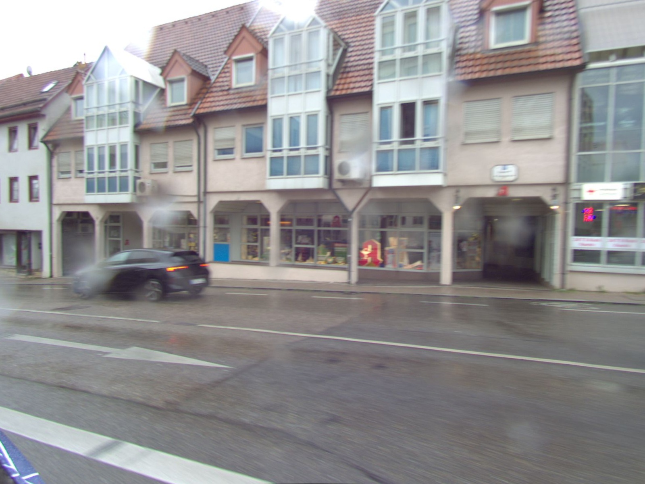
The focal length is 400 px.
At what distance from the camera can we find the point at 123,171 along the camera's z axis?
58.2ft

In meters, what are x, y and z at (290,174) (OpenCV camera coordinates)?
(-1.16, -2.37, 14.52)

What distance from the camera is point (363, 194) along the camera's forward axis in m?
13.9

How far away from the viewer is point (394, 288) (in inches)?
514

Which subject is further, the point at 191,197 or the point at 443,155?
the point at 191,197

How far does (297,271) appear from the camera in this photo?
15.2 m

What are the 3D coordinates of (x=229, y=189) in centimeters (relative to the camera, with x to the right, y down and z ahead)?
(-375, -207, 1621)

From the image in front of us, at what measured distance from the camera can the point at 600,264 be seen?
37.9 feet

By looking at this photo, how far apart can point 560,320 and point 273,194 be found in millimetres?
10384

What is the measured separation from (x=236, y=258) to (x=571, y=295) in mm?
13375

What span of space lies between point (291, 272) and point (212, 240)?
13.3 ft

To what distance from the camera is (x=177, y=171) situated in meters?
17.4

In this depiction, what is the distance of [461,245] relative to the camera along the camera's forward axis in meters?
16.0

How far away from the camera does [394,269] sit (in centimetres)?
1599

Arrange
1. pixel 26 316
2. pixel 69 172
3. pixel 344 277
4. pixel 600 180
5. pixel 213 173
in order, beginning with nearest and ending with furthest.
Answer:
pixel 26 316, pixel 600 180, pixel 344 277, pixel 213 173, pixel 69 172

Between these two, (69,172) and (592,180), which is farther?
(69,172)

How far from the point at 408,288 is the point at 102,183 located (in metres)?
14.7

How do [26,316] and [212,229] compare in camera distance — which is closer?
[26,316]

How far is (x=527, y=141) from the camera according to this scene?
11960 mm

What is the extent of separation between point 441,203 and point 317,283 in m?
5.12

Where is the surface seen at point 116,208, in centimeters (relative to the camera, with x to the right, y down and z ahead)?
(-980, -157, 1900)

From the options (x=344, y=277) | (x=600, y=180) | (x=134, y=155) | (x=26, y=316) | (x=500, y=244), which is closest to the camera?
(x=26, y=316)

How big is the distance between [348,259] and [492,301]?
7470mm
